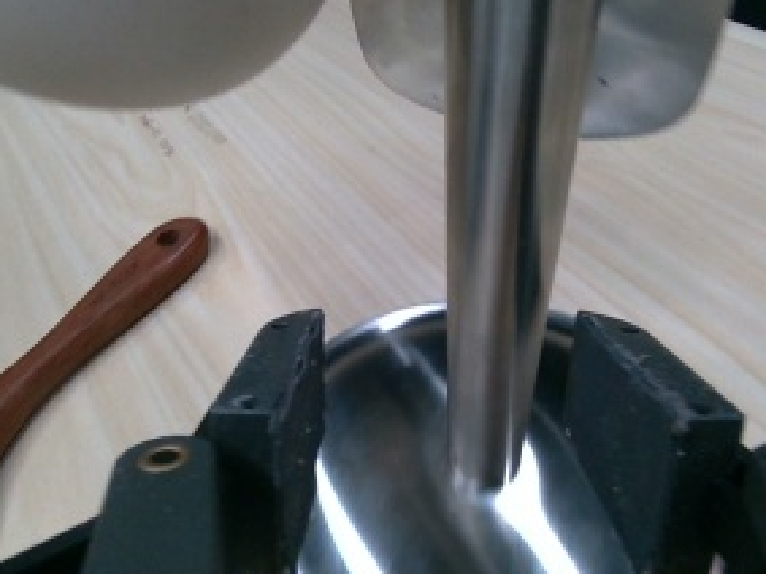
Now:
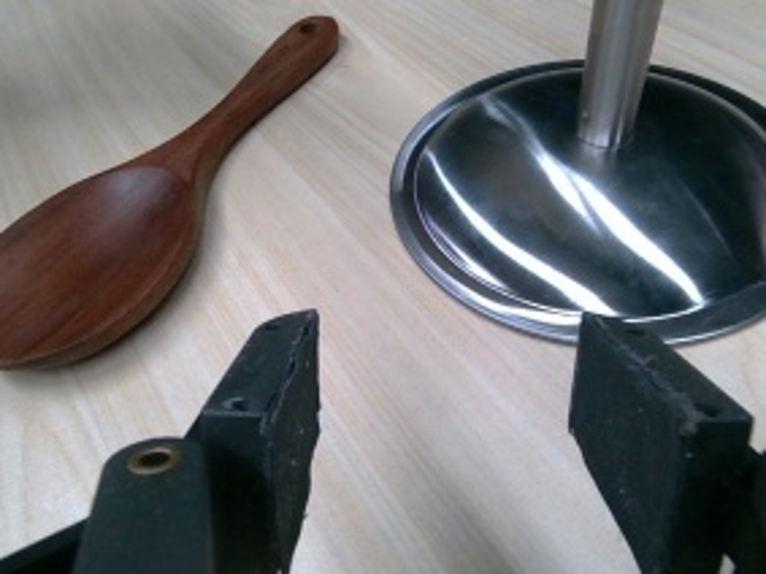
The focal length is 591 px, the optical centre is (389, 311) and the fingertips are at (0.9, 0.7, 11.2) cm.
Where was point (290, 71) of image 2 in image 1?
[135, 297]
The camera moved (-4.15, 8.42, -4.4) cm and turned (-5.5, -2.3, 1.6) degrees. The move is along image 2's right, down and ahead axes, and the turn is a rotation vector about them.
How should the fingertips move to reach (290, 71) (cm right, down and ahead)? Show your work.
Match in image 1: (135, 297)
Lens distortion: small
Without the rotation = (135, 297) rotated by (5.5, 2.3, -1.6) degrees = (160, 247)
Parallax in y = 247 - 71 = 176 px
Pixels from centre = 247 - 311 = -64 px
Depth = (focal length * move down - pixels from centre * move ahead) / parallax = (591 * 8.42 - (-64) * (-4.4)) / 176 = (4976.22 - 281.6) / 176 = 4694.62 / 176 = 26.7 cm
Right of the camera = (x - centre x) * depth / focal length = (290 - 389) * 26.7 / 591 = -4.5 cm
Down from the camera = (y - centre y) * depth / focal length = (71 - 311) * 26.7 / 591 = -10.8 cm
From the fingertips = (right, down, depth) - fingertips = (-4.5, -10.8, 26.7) - (0.9, 0.7, 11.2) = (-5.4, -11.5, 15.5) cm
Would the fingertips close on that exact spot? no
